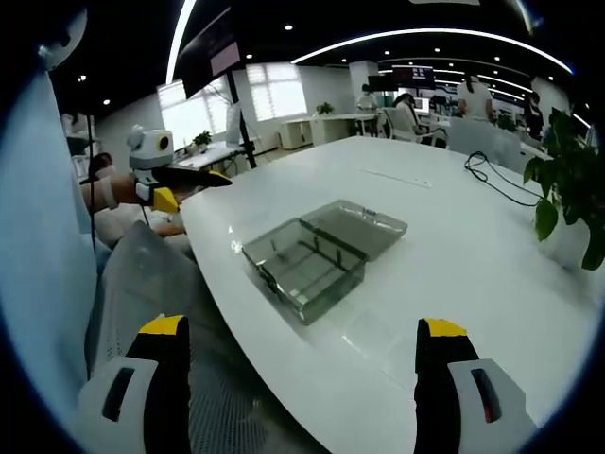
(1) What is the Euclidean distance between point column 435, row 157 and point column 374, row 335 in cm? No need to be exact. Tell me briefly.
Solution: Best guess: 83 cm.
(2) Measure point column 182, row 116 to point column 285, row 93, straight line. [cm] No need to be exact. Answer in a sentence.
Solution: It's about 266 cm.
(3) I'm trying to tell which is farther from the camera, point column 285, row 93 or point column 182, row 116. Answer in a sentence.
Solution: Point column 285, row 93 is the farther one.
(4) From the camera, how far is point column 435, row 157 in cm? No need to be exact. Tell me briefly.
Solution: Roughly 70 cm.
